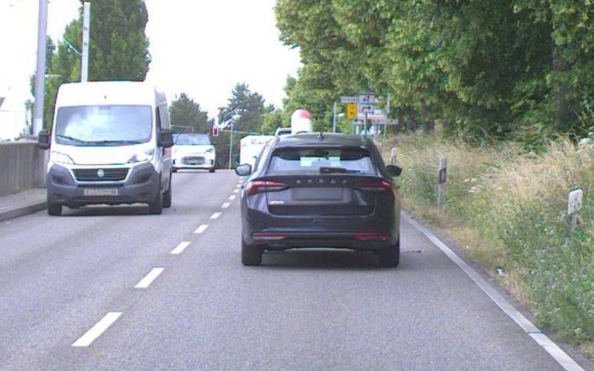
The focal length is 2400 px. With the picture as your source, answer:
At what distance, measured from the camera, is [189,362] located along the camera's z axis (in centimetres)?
1588

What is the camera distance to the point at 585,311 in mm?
18186

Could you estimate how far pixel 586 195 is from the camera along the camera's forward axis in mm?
26909

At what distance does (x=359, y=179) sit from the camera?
82.5 ft

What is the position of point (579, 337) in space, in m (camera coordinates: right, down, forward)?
(2.09, 1.12, 17.74)

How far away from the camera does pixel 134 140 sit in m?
44.1

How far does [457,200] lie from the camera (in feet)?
139

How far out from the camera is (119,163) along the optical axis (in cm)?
4361

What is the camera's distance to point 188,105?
49019 millimetres

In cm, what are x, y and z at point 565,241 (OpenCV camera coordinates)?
(255, 53, 2269)

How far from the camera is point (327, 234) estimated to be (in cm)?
2509

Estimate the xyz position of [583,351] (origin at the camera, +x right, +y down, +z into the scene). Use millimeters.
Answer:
(2050, 1177, 17115)
